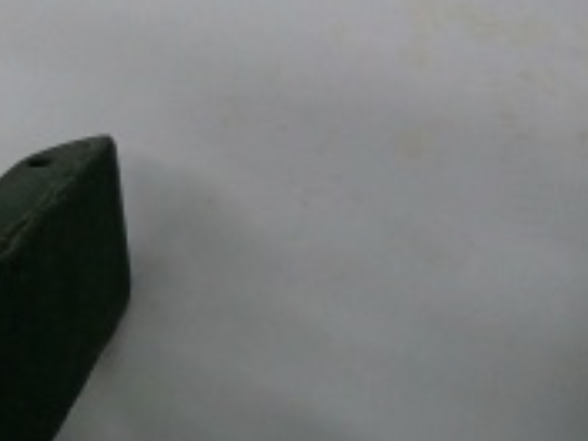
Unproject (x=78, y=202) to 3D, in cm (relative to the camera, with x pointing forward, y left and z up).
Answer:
(7.7, 2.2, 0.2)

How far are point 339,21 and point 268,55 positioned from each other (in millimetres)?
14

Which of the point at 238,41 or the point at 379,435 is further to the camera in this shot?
the point at 238,41

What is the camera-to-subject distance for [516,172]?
4.34 inches

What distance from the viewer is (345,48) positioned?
121 millimetres

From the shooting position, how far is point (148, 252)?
0.109 m

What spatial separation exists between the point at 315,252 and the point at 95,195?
0.037 meters

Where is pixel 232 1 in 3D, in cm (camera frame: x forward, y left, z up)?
(12.5, 1.1, 3.8)

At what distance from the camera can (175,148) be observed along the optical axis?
115 millimetres

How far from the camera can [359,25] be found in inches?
4.81

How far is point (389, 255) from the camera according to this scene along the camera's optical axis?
0.349 feet

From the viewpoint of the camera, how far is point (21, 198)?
0.072m

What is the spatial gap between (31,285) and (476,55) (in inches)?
3.22

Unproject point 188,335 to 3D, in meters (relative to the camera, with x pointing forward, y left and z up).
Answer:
(0.104, 0.014, -0.016)

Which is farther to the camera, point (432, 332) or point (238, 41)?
point (238, 41)

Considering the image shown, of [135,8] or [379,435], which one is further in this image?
[135,8]

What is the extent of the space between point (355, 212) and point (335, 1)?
4.0 centimetres

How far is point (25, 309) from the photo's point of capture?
6.6 cm

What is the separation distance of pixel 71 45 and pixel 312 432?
0.074 meters

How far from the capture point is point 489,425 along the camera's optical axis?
0.097 metres

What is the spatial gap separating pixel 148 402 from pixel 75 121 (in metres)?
0.046
